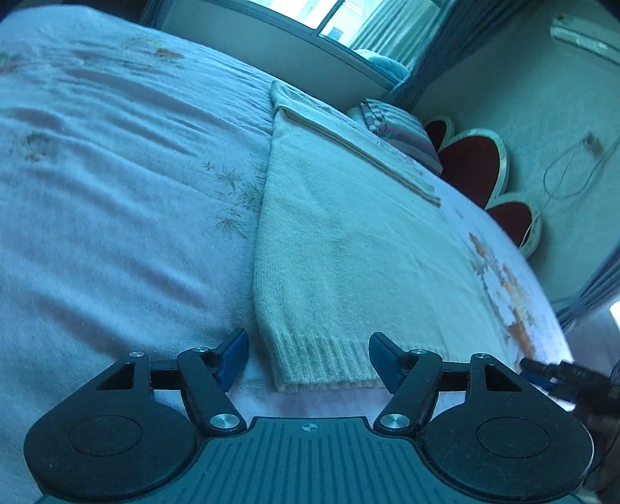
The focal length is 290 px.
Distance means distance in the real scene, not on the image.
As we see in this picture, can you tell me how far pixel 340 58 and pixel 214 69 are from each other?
1797mm

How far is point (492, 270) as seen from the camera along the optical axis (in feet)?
1.676

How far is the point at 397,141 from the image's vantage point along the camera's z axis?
1.474 m

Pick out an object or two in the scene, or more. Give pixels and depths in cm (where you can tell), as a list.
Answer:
- white cable (562, 175)
- red petal-shaped headboard (469, 167): 158.1 cm
- striped pillow (403, 132): 148.0 cm
- flowered bed sheet (116, 194): 15.6 cm
- cream knitted sweater (349, 240): 25.6 cm

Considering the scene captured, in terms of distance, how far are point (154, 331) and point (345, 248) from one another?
0.165m

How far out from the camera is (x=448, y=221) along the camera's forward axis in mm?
514

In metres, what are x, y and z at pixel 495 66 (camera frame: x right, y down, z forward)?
(1.457, -1.581, 1.488)

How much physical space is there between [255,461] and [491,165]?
188.9 cm

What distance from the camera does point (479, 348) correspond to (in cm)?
27.8

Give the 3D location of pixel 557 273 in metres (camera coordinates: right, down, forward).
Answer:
(1.199, 0.023, 1.022)

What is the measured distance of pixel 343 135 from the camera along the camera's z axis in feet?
1.585

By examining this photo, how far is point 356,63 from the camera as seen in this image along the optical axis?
1.721 metres

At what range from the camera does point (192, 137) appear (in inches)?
9.18

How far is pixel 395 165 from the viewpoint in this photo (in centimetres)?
53.5

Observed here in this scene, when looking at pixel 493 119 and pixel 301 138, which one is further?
pixel 493 119

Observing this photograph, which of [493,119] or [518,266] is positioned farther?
[493,119]

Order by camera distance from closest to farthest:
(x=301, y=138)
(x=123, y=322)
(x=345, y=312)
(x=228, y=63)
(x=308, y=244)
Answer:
1. (x=123, y=322)
2. (x=345, y=312)
3. (x=308, y=244)
4. (x=301, y=138)
5. (x=228, y=63)

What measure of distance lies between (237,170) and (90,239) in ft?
0.498
